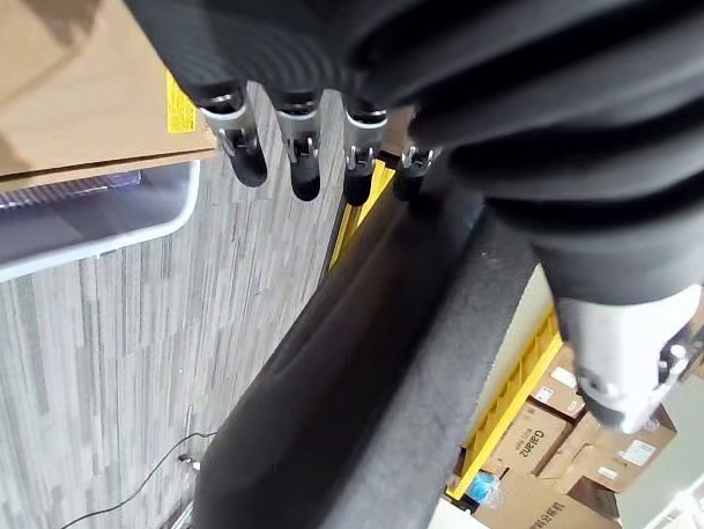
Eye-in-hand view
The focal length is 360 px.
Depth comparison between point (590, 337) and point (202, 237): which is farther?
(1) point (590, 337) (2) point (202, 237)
(2)

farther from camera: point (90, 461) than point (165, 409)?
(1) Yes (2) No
(2)

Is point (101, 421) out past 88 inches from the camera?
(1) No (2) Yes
(1)

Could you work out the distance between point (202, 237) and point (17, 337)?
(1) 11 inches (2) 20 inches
(2)

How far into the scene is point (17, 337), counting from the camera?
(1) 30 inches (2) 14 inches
(1)

